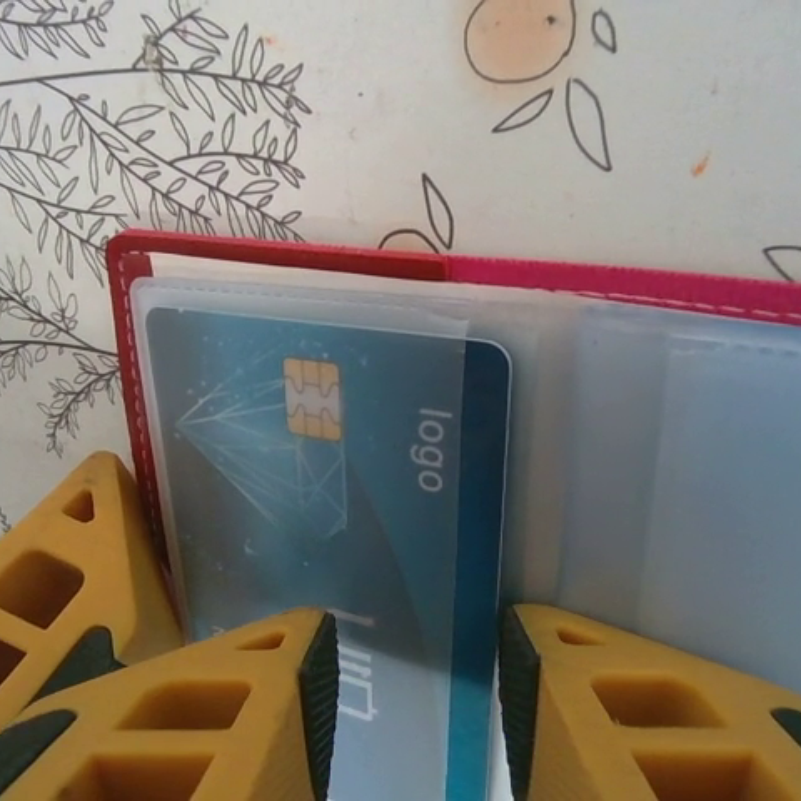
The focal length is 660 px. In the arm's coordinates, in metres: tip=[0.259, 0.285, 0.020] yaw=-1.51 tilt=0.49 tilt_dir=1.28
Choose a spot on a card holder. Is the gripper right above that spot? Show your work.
Card holder: pixel (750, 499)
Going straight down, the gripper lands at: (424, 634)
Gap right in the picture ≈ 0.039 m
Gap up in the picture ≈ 0.028 m
Picture right, in the arm's axes = (cos(yaw), sin(yaw)) = (cos(-1.51), sin(-1.51)) = (0.061, -0.998)
Picture up, in the arm's axes = (-sin(yaw), cos(yaw)) = (0.998, 0.061)
Move = gap right × picture right + gap up × picture up = 0.039 × (0.061, -0.998) + 0.028 × (0.998, 0.061) = (0.030, -0.037) m
Target = tip + move = (0.259, 0.285) + (0.030, -0.037) = (0.289, 0.248) m
Length of the move = √(0.030² + (-0.037)²) = 0.048 m
Lined up (within 0.02 m)? 0.048 ≥ 0.02, so no
